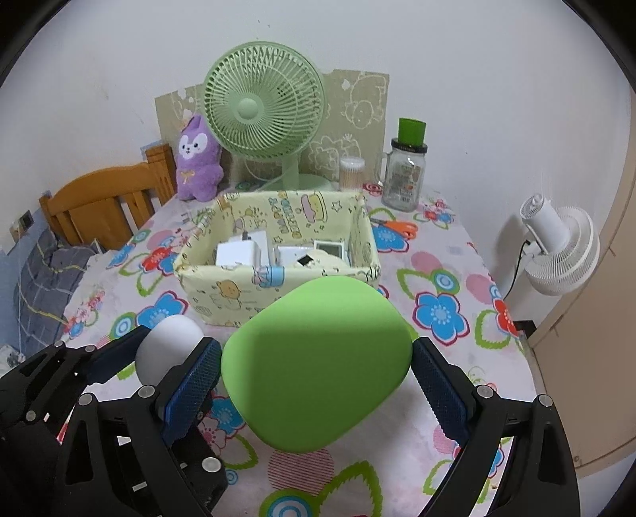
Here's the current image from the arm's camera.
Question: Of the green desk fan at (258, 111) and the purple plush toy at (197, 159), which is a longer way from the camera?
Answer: That would be the purple plush toy.

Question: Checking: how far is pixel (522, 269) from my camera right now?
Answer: I'd estimate 52.0 centimeters.

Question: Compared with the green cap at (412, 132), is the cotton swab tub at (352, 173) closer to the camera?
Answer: No.

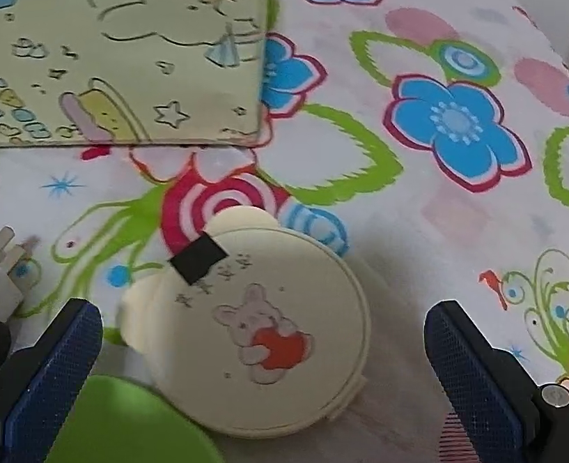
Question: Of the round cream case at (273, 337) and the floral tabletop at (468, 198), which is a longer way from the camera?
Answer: That would be the floral tabletop.

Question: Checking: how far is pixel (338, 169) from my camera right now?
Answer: I'd estimate 18.2 centimeters.

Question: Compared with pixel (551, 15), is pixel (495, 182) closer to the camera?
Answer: Yes.

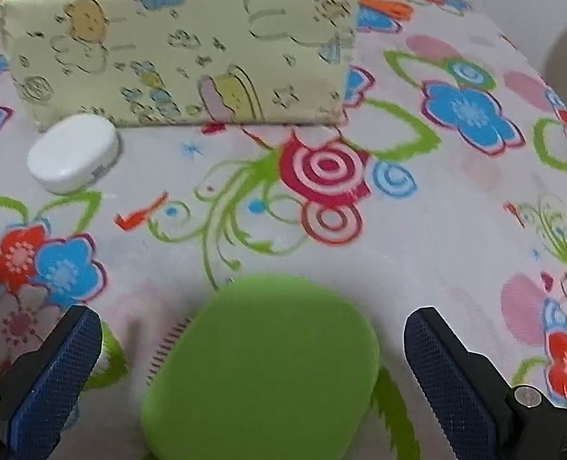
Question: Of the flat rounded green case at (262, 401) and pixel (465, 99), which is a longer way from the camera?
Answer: That would be pixel (465, 99).

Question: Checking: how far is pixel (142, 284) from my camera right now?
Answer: I'd estimate 16.5 centimeters.

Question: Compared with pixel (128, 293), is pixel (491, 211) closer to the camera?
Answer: No.

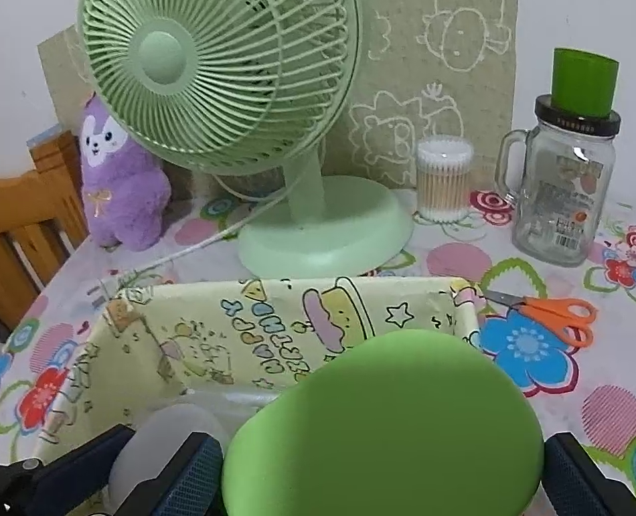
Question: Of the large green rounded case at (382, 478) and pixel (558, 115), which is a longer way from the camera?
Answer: That would be pixel (558, 115).

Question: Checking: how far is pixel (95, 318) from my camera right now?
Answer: I'd estimate 37.3 centimeters.

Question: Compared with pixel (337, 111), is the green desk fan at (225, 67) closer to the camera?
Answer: Yes.

